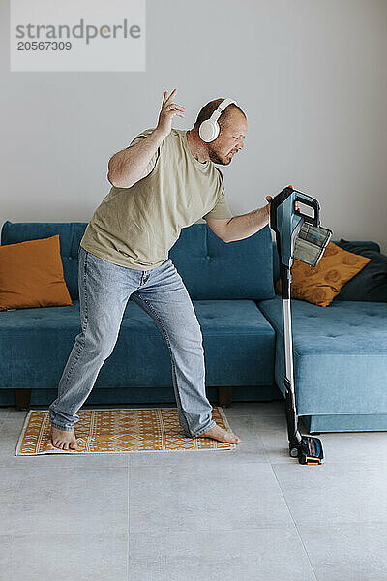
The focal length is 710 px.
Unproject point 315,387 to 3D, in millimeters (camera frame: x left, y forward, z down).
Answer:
(-486, 2834, 386)

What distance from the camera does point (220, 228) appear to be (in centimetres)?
281

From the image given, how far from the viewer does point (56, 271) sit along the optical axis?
359 centimetres

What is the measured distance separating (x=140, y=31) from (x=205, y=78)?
436 mm

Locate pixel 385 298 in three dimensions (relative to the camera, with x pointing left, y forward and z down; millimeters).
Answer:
(-992, 3689, 42)

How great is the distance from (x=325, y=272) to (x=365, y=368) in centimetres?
98

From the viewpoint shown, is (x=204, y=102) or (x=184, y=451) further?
(x=204, y=102)

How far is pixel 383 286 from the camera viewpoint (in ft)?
12.1

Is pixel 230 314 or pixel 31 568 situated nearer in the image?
pixel 31 568

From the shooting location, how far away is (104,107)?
157 inches

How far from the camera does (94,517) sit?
227 centimetres

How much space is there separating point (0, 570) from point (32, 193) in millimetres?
2485

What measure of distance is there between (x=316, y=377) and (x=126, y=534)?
1.04m

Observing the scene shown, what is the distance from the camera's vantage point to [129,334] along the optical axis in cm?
312

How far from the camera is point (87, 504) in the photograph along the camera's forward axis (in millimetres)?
2357

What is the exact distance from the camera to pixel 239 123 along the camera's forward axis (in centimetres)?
253

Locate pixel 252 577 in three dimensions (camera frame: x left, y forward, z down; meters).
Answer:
(-0.16, 1.95, 0.78)

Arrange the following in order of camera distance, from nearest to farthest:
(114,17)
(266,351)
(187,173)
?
(187,173) → (266,351) → (114,17)

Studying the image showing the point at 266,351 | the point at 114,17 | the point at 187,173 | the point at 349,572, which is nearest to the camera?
the point at 349,572

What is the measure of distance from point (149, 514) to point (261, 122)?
2.50 m

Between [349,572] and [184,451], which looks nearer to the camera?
[349,572]

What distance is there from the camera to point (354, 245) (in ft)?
13.1

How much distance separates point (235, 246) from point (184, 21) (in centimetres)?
130
